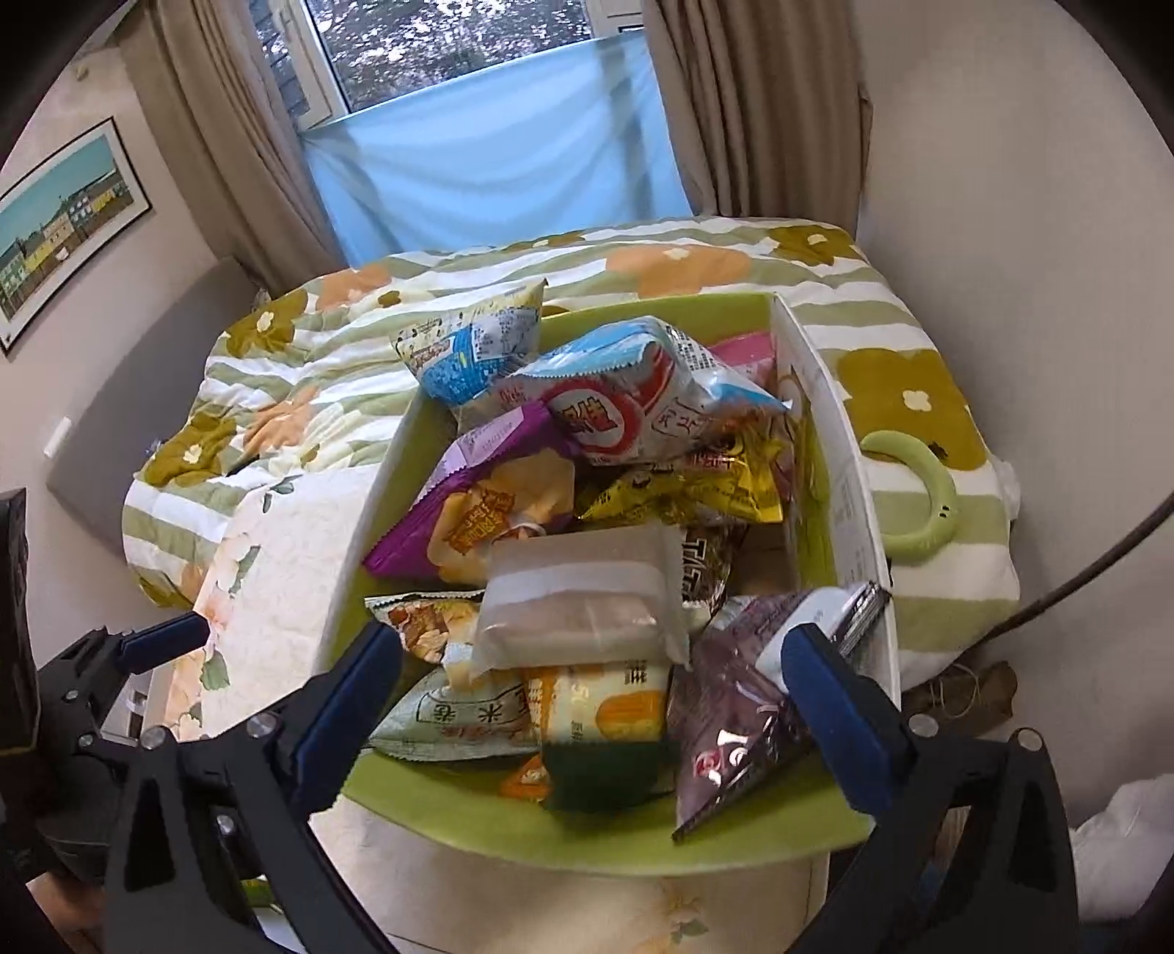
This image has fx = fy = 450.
Prompt: From the camera's point of view, is the green-lined white box located at 602,837 or the gold bag located at 682,492 farther away?
Response: In terms of distance to the camera, between the gold bag located at 682,492 and the green-lined white box located at 602,837 the larger belongs to the gold bag.

Prompt: Guess how far the translucent taped packet located at 579,595 is from the lens.
Response: The distance between the lens and the translucent taped packet located at 579,595 is 190 mm.

Prompt: Q: distance between the green-lined white box located at 602,837 and the gold bag located at 682,492?
Response: The real-world distance between the green-lined white box located at 602,837 and the gold bag located at 682,492 is approximately 173 mm.

Prompt: How long is the translucent taped packet located at 579,595 please?
Response: The physical length of the translucent taped packet located at 579,595 comes to roughly 91 mm.

Prompt: The blue bag located at 469,352 is how far from the purple bag located at 469,505?
Response: A straight line from the purple bag located at 469,505 to the blue bag located at 469,352 would be 97 mm long.

